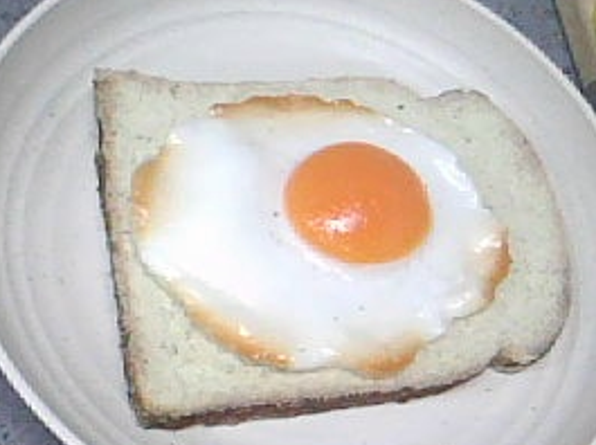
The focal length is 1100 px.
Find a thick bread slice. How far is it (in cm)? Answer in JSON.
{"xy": [183, 380], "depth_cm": 28.4}
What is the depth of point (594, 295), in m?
0.329
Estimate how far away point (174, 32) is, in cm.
34.6
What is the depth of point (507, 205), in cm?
32.8
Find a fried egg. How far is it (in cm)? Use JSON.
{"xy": [318, 234], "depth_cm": 30.3}
